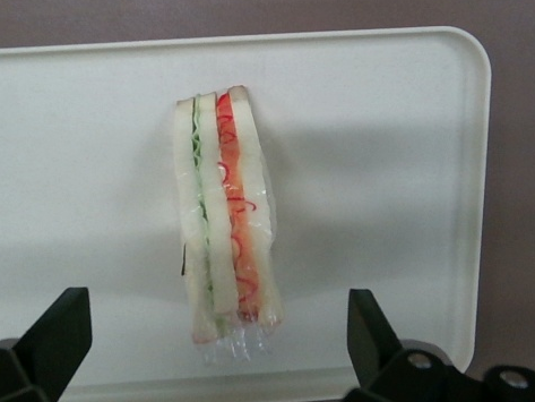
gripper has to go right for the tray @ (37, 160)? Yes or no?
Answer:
No
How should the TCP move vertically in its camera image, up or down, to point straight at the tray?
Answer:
Up
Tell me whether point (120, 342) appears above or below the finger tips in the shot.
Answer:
Below
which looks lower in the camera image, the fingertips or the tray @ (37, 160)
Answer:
The fingertips
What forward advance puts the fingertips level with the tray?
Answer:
Roughly 13.6 cm
